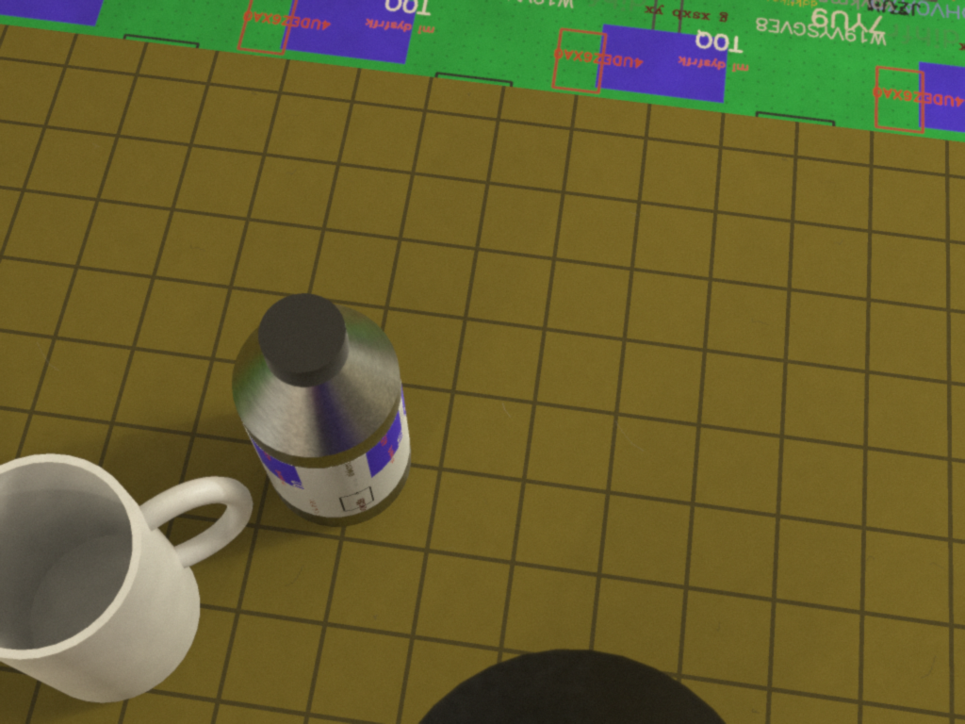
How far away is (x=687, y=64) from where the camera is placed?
1.411 m

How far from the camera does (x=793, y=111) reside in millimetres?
1386

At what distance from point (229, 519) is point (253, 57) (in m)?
0.259

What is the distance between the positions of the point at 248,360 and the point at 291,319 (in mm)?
35

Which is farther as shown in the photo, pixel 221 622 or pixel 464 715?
pixel 221 622

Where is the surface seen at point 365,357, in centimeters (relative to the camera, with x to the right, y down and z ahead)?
(-4.2, -0.2, 44.3)

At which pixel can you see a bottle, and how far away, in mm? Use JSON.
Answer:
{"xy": [324, 409], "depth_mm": 435}

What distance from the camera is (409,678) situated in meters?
0.503

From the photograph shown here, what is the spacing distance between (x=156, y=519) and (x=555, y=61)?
1.068m

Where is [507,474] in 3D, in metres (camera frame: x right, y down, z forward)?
(0.011, 0.049, 0.539)

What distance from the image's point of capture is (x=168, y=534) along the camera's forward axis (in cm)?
52.7

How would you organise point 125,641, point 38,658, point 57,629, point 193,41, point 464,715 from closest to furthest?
point 464,715 < point 38,658 < point 125,641 < point 57,629 < point 193,41

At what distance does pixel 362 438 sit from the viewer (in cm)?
44.7

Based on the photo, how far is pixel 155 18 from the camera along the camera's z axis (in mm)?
1433

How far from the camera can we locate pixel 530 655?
0.906 ft

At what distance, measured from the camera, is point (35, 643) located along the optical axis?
0.504 m

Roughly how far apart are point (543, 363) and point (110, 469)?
197 millimetres

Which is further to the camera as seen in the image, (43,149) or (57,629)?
(43,149)
